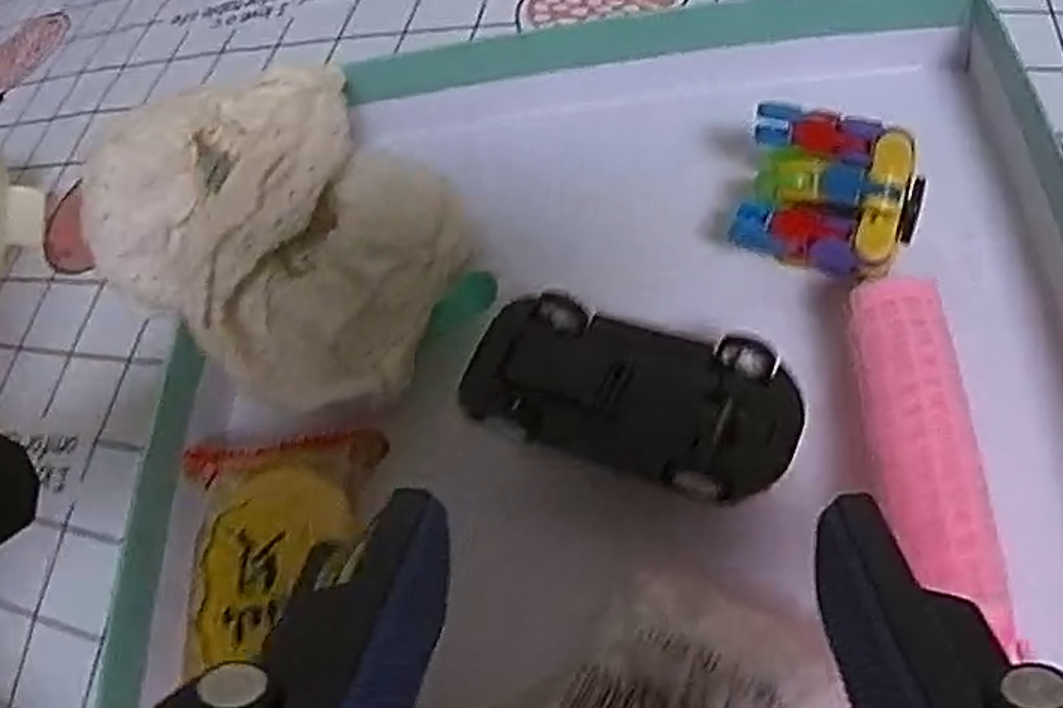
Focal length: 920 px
Question: Is the width of the black toy car above 20 mm? Format: JSON
Answer: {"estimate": true}

Question: In this picture, how far from the camera is the yellow snack packet in millimetres? Format: JSON
Answer: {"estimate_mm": 194}

Question: What's the biggest dimension of the black toy car in millimetres? Format: JSON
Answer: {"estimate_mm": 73}

Question: Estimate depth: the black toy car. I need it in millimetres. Format: JSON
Answer: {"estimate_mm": 189}

